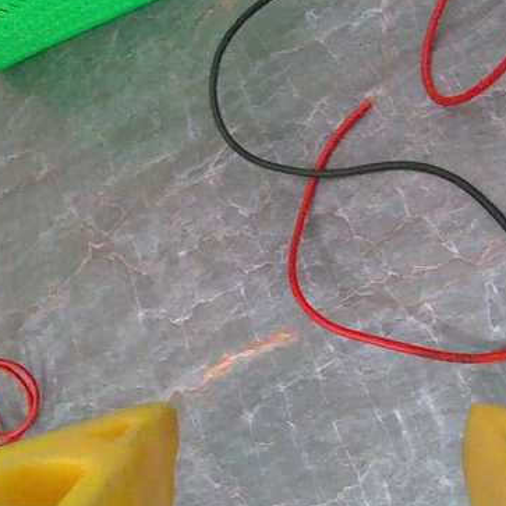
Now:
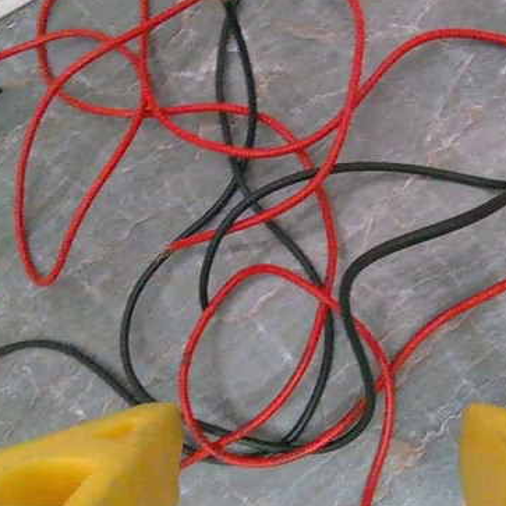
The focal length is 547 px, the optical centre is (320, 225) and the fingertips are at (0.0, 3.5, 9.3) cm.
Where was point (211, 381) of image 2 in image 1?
out of view
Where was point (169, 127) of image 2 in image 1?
out of view
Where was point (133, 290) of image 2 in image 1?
out of view
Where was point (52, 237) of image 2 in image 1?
[461, 57]
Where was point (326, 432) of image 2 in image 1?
out of view
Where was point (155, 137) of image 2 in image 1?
out of view
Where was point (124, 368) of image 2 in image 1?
out of view
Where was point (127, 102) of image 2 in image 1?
out of view
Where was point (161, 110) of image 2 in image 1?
out of view
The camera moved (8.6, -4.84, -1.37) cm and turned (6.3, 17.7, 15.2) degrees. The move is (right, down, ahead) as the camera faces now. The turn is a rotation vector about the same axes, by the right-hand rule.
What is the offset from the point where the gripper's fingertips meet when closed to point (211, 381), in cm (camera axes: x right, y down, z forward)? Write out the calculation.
In image 1: out of view, so can't triangulate
Estimated depth ≈ 20.3 cm
Right of the camera = (x − centre x) × depth / focal length = (211 − 320) × 20.3 / 547 = -4.0 cm
Down from the camera = (y − centre y) × depth / focal length = (381 − 225) × 20.3 / 547 = 5.8 cm
Offset = (right, down, depth) − fingertips = (-4.0, 5.8, 20.3) − (0.0, 3.5, 9.3) = (-4.0, 2.3, 11.0) cm
If I closed now, would that point be between the fingertips? no
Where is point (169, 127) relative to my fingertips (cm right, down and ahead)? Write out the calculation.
In image 1: out of view, so can't triangulate
Estimated depth ≈ 20.5 cm
Right of the camera = (x − centre x) × depth / focal length = (169 − 320) × 20.5 / 547 = -5.7 cm
Down from the camera = (y − centre y) × depth / focal length = (127 − 225) × 20.5 / 547 = -3.7 cm
Offset = (right, down, depth) − fingertips = (-5.7, -3.7, 20.5) − (0.0, 3.5, 9.3) = (-5.7, -7.2, 11.2) cm
If I closed now, would that point be between the fingertips? no
